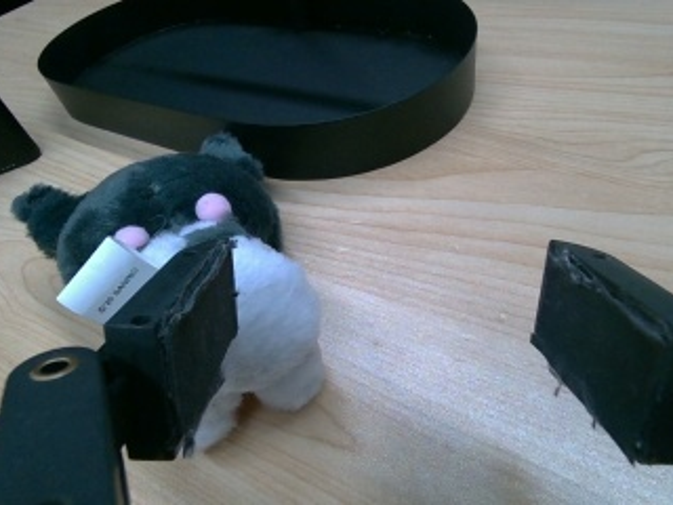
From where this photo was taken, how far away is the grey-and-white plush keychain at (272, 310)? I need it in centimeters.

11.4

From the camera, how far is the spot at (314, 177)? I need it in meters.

0.209

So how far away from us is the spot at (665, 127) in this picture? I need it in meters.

0.194

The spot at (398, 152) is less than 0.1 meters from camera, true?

no

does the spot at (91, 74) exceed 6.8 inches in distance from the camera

yes

